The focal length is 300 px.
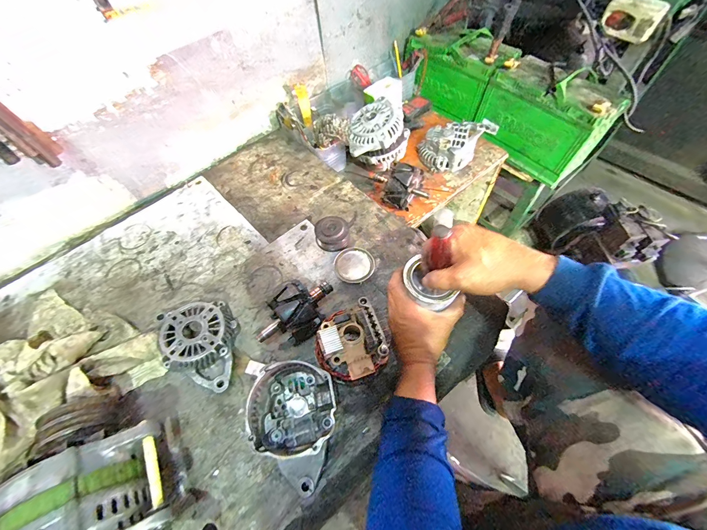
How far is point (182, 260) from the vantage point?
614 millimetres

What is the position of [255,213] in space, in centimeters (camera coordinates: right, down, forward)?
(-21.8, -11.6, 66.8)

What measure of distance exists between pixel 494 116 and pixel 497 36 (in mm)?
189

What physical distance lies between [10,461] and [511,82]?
120.9cm

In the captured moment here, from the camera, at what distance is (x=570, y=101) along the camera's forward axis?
0.721m

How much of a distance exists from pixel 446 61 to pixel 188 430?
1103mm

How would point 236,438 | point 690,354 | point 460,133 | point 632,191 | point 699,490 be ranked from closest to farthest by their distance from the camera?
1. point 690,354
2. point 699,490
3. point 236,438
4. point 460,133
5. point 632,191

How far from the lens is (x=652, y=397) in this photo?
304 millimetres

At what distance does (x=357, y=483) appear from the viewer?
40.1cm

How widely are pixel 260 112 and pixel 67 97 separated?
387 millimetres

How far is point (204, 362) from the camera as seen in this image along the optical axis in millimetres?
474

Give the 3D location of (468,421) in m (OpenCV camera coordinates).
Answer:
(0.347, 0.474, 0.908)

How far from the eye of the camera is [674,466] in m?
0.319

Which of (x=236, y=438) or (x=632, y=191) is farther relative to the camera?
(x=632, y=191)

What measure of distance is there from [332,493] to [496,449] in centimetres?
67.6

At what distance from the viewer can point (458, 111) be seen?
95.9 cm

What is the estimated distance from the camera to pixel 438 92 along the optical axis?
973 mm

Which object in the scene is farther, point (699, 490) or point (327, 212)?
point (327, 212)

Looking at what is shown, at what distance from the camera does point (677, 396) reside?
0.285 m

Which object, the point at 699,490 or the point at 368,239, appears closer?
the point at 699,490

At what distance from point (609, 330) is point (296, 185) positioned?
2.031 ft

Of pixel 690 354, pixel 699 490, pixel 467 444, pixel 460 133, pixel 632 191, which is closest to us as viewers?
pixel 690 354

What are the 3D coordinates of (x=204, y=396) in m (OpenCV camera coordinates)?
(-0.238, 0.209, 0.479)
